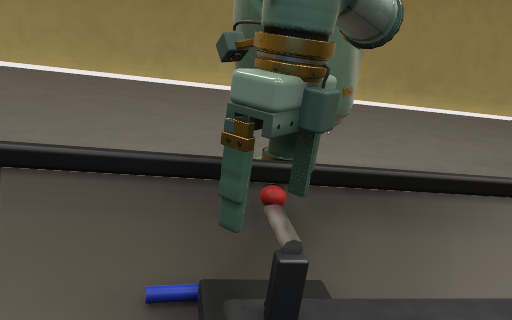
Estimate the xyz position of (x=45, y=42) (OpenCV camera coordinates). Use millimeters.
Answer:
(-3644, -2034, 7166)

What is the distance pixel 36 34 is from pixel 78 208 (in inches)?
305.15

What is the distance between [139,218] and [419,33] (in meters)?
8.902

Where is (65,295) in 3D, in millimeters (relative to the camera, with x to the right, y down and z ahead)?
(-181, 129, 394)

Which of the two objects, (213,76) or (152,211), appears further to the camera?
(213,76)

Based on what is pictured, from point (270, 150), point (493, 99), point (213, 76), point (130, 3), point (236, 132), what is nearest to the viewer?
point (236, 132)

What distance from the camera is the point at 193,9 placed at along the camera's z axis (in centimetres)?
742.5

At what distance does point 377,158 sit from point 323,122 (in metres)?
4.222

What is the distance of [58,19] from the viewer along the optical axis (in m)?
7.088

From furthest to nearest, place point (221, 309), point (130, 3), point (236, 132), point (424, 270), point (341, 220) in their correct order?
point (130, 3) → point (341, 220) → point (424, 270) → point (221, 309) → point (236, 132)

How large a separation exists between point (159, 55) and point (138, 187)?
735.7 cm

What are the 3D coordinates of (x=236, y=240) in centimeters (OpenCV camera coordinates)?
(-2.5, 10.5, 53.9)

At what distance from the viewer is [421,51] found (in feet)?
27.778

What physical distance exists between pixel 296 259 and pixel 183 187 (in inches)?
15.20

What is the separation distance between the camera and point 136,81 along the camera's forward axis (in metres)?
7.030

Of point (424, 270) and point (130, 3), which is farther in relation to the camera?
point (130, 3)

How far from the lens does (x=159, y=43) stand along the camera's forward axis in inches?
295.53

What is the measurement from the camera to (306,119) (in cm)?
34.6

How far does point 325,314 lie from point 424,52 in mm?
9109

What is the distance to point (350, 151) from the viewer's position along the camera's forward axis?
450.8 cm

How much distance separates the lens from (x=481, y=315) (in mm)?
392

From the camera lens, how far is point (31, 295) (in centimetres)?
38.8
